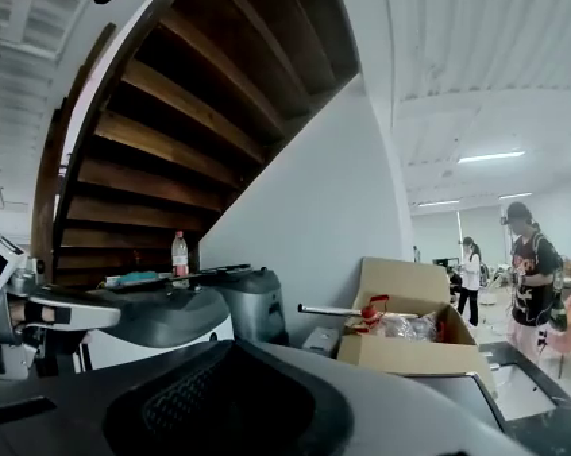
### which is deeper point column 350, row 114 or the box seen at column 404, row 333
point column 350, row 114

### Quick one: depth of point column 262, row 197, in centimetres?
168.6

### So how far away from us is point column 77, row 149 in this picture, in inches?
23.3

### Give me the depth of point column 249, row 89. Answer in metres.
1.072

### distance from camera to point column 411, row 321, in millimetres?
989

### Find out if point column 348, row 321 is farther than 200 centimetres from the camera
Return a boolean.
false

